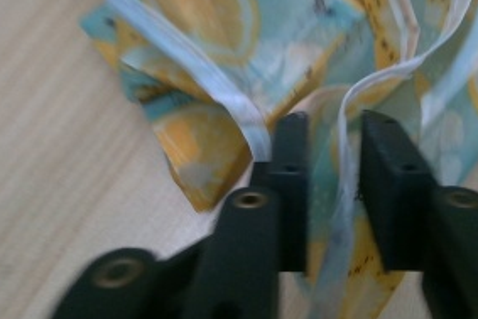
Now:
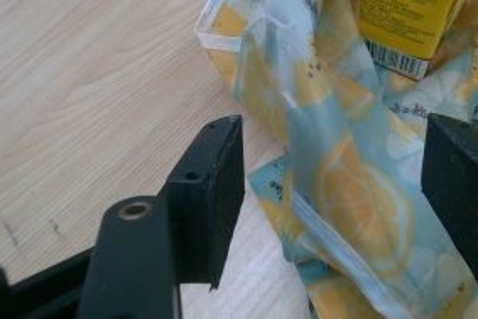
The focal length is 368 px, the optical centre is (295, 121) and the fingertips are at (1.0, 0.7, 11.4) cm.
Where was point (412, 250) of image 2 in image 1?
[257, 43]
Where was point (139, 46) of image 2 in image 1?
out of view
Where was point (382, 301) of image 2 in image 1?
[222, 89]
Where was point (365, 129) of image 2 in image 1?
out of view
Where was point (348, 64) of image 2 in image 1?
out of view
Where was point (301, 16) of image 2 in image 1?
out of view
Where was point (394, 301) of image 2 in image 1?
[235, 88]
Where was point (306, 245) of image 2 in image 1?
[139, 64]
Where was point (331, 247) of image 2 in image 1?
[159, 38]
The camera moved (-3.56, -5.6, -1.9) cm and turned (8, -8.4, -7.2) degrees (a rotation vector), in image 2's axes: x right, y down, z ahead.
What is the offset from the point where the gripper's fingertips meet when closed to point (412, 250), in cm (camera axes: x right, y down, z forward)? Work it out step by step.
Match in image 1: (257, 43)
Lens distortion: small
Corrected for the turn = (257, 43) rotated by (-8, 8.4, 7.2) degrees = (318, 95)
Parallax in y = 95 - 250 = -155 px
Pixels from centre = 95 - 121 = -26 px
Depth = (focal length · move down - pixels from centre · move ahead) / parallax = (368 · (-5.6) - (-26) · (-1.9)) / (-155) = (-2060.8 - 49.4) / (-155) = -2110.2 / (-155) = 13.6 cm
Right of the camera = (x - centre x) · depth / focal length = (412 - 295) · 13.6 / 368 = 4.3 cm
Down from the camera = (y - centre y) · depth / focal length = (250 - 121) · 13.6 / 368 = 4.8 cm
From the fingertips = (right, down, depth) - fingertips = (4.3, 4.8, 13.6) - (1.0, 0.7, 11.4) = (3.3, 4.1, 2.2) cm
Would the fingertips close on that exact spot? no
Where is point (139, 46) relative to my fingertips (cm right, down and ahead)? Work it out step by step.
Match in image 1: out of view, so can't triangulate
Depth by eye ≈ 23.9 cm
Right of the camera = (x - centre x) · depth / focal length = (139 - 295) · 23.9 / 368 = -10.1 cm
Down from the camera = (y - centre y) · depth / focal length = (46 - 121) · 23.9 / 368 = -4.9 cm
From the fingertips = (right, down, depth) - fingertips = (-10.1, -4.9, 23.9) - (1.0, 0.7, 11.4) = (-11.1, -5.6, 12.5) cm
Would the fingertips close on that exact spot? no
